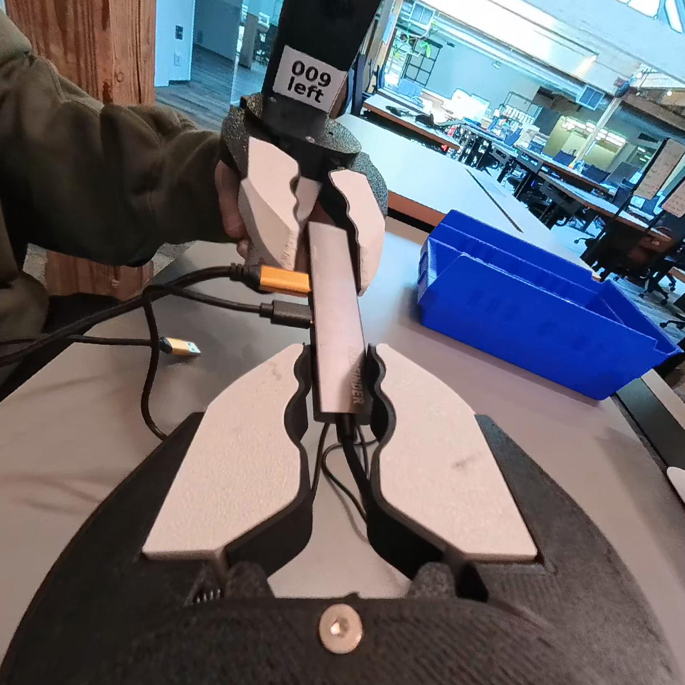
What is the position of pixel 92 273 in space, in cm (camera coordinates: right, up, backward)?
(-60.6, 16.1, -90.6)

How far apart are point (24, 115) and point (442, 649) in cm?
42.5

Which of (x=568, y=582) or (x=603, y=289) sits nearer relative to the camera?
(x=568, y=582)

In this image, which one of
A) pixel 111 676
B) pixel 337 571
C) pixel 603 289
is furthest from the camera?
pixel 603 289

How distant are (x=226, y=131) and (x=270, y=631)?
217 millimetres

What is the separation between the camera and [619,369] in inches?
17.67

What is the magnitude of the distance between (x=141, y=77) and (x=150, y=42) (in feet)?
0.225

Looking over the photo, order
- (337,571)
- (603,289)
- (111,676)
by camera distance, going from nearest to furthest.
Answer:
(111,676), (337,571), (603,289)

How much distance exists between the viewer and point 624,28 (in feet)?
17.534

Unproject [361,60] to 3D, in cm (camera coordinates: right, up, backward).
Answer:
(14.2, 210.5, -297.8)

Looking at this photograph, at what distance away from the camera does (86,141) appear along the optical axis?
1.033 feet

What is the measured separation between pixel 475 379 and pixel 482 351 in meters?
0.070

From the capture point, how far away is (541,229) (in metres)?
1.105

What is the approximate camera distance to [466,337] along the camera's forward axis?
0.473 meters

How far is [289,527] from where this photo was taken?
0.224ft

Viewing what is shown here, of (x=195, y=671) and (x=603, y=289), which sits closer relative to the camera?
(x=195, y=671)

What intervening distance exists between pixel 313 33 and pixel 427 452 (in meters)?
0.234

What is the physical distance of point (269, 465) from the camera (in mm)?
77

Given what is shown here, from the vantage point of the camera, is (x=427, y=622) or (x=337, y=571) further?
(x=337, y=571)

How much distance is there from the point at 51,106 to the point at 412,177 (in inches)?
34.06

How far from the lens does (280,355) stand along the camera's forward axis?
118mm

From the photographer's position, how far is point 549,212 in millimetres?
3810

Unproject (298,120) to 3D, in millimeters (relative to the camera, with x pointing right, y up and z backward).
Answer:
(-26, 131, -232)
